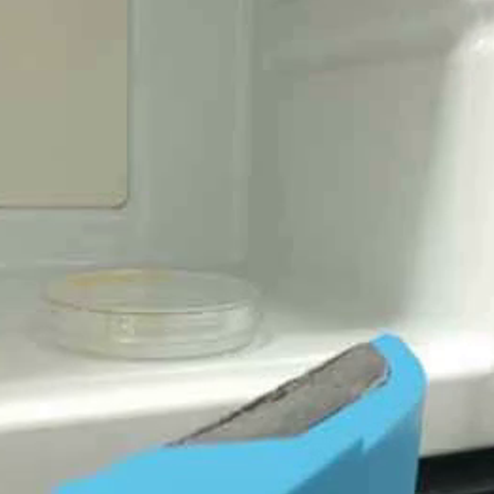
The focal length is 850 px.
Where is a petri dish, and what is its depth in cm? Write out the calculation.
Location: (154, 330)
Edges: (50, 313), (258, 313)
Apparent size = 258 − 50 = 208 px
Physical size ≈ 8.3 cm
Depth = focal length × physical size ÷ apparent size = 850 × 8.3 ÷ 208 = 33.9 cm
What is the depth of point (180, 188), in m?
0.54
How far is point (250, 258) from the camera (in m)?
0.56
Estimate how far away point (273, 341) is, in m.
0.36
